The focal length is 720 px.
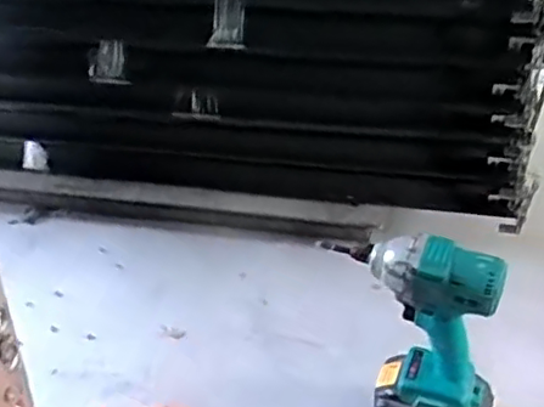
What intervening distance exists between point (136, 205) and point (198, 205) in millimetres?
115

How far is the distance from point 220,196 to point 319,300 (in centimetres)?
22.9

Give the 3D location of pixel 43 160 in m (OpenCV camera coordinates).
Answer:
(-0.378, -0.070, 1.205)

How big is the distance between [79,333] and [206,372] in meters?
0.195

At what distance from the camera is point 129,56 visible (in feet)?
3.341

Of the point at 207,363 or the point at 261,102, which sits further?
the point at 261,102

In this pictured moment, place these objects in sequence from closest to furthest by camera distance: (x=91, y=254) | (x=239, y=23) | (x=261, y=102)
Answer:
1. (x=239, y=23)
2. (x=261, y=102)
3. (x=91, y=254)

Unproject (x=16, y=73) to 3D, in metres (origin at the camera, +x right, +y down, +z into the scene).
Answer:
(-0.380, -0.194, 1.089)

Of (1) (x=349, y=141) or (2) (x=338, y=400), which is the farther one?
(1) (x=349, y=141)

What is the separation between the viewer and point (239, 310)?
40.14 inches

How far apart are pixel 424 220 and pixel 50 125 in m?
0.613

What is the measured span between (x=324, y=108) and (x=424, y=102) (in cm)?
14.6

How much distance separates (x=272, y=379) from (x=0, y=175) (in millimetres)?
601

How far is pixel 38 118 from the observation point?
1168mm

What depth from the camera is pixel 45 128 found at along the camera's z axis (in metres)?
1.180

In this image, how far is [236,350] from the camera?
949 mm

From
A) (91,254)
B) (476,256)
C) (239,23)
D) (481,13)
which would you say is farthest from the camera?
(91,254)

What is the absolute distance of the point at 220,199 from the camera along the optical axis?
1106 millimetres

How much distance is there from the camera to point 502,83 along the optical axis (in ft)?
2.871

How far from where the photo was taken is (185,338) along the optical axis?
97.3 centimetres

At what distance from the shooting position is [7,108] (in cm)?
115.9

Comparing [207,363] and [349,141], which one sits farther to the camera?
[349,141]

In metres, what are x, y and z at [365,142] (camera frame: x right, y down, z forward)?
(0.136, -0.088, 1.035)
